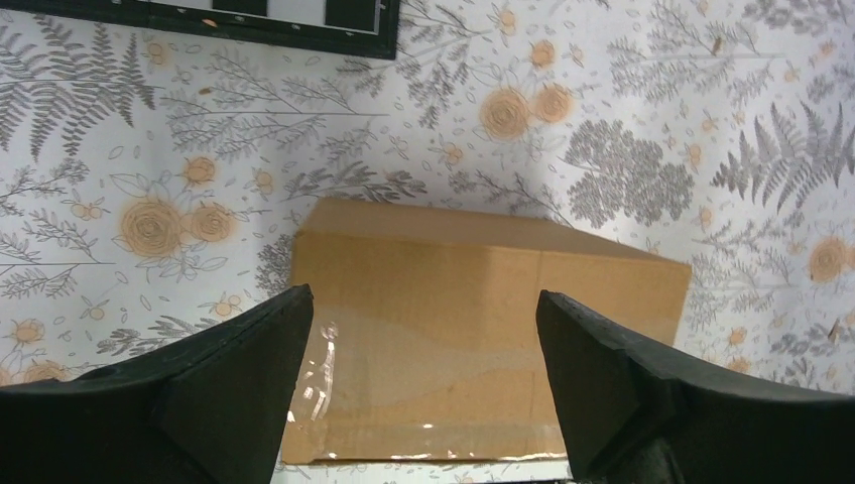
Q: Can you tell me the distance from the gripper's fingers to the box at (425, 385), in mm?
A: 70 millimetres.
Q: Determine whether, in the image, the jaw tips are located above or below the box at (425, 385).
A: Above.
